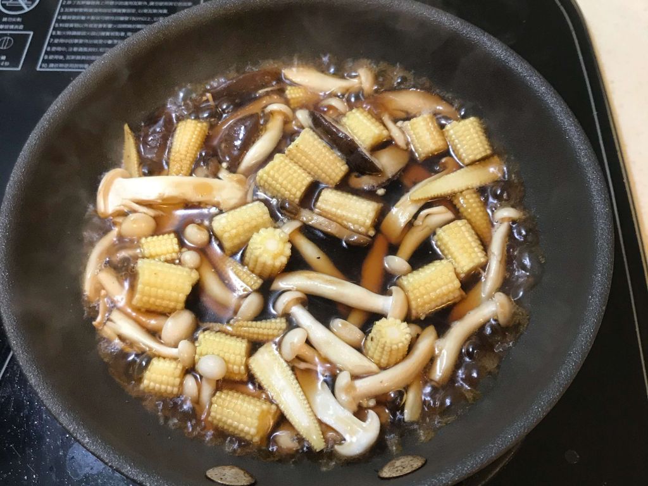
viewer distance to the sliced baby corn at (286, 393): 9.9 in.
the dark mushroom slice at (345, 144) distance to camera: 11.2 in.
range pixel (181, 152) to the dark mushroom slice at (345, 144): 2.6 in.
depth of pixel (181, 152): 11.5 in.
camera depth of the shimeji mushroom at (165, 192): 11.1 in.
Euclidean pixel (266, 294)–the shimeji mushroom at (165, 192): 2.2 in.
